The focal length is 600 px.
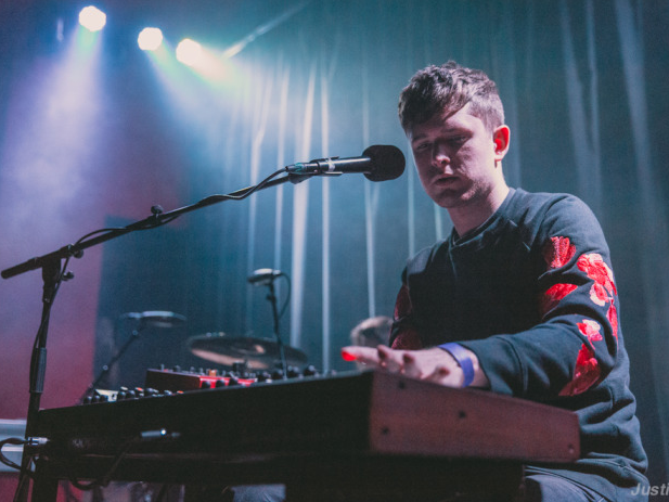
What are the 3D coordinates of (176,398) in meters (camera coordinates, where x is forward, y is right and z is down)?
(1.13, -0.30, 0.28)

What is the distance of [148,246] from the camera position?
5.99m

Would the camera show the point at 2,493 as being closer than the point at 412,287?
No

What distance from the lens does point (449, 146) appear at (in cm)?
180

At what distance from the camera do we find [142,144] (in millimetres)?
6209

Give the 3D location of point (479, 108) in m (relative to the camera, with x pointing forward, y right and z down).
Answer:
(1.86, 0.45, -0.44)

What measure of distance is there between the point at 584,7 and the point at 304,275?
10.3 ft

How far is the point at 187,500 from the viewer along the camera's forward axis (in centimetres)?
161

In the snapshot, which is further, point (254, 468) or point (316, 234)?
point (316, 234)

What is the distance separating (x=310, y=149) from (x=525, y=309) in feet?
14.3

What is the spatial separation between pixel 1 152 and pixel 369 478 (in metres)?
5.13

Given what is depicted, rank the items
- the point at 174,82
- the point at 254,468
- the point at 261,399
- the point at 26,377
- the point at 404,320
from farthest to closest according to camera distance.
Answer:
the point at 174,82, the point at 26,377, the point at 404,320, the point at 254,468, the point at 261,399

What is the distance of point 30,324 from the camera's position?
16.5 feet

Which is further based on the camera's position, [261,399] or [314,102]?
[314,102]

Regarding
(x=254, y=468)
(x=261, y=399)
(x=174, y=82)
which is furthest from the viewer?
(x=174, y=82)

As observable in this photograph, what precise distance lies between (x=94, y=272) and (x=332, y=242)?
2241mm

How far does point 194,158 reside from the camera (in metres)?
6.67

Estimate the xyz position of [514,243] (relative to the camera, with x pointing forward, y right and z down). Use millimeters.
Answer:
(1716, 520, -22)

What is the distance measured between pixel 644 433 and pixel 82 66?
5.57 m

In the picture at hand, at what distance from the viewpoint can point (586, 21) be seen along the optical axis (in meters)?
3.85

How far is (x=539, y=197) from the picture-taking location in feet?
5.69

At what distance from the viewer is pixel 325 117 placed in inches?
222

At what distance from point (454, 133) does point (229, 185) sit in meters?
5.05
